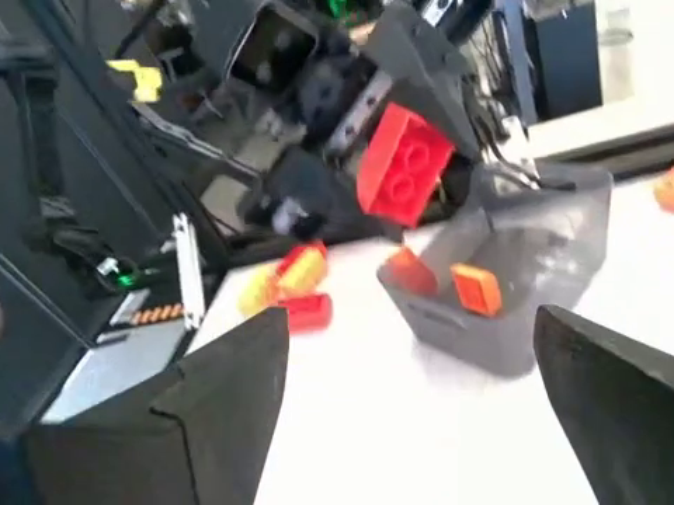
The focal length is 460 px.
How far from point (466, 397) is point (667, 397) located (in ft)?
1.054

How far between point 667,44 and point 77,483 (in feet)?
10.166

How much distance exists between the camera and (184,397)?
2.55 inches

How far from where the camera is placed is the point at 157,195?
60.4cm

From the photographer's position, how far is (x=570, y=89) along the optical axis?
6.161ft

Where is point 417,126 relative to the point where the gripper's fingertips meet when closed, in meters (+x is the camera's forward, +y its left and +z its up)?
(0.090, -0.018, 0.073)

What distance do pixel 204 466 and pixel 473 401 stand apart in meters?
0.330

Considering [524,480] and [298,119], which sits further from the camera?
[524,480]

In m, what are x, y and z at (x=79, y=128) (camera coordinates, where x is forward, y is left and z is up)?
(2.440, 1.335, 0.647)

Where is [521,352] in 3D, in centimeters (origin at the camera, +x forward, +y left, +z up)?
(33.8, -14.1, -7.6)

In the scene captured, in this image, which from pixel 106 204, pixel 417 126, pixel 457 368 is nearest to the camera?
pixel 417 126

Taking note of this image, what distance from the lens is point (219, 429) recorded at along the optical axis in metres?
0.069

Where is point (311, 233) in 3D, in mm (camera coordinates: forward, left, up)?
(313, 17, 13)

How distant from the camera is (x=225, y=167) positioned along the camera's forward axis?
1.859 feet

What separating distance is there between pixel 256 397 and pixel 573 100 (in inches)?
87.11

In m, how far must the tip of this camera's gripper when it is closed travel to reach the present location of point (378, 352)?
0.341

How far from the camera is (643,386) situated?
6.7 cm

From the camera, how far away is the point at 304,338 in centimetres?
50.0

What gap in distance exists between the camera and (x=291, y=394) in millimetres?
444

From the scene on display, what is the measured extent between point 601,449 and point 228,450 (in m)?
0.065

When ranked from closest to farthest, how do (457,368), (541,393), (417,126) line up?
(417,126), (541,393), (457,368)

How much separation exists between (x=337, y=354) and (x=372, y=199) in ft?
0.932

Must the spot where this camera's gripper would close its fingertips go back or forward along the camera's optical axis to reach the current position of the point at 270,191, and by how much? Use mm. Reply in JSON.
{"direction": "forward", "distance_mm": 149}

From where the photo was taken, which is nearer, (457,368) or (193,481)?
(193,481)

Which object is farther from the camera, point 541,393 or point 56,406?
point 56,406

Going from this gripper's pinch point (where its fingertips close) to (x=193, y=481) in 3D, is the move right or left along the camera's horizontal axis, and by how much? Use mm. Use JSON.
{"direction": "left", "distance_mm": 37}

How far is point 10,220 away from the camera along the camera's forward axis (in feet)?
6.319
